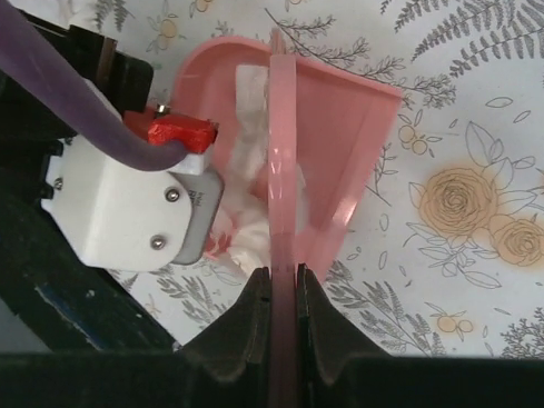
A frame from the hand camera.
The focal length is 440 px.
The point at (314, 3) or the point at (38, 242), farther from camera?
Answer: The point at (38, 242)
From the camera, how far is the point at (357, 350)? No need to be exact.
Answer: 8 centimetres
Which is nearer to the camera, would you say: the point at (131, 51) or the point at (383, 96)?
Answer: The point at (383, 96)
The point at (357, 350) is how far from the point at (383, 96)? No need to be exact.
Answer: 19 centimetres
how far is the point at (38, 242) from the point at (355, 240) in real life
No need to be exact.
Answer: 30 centimetres
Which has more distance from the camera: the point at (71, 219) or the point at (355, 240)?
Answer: The point at (355, 240)
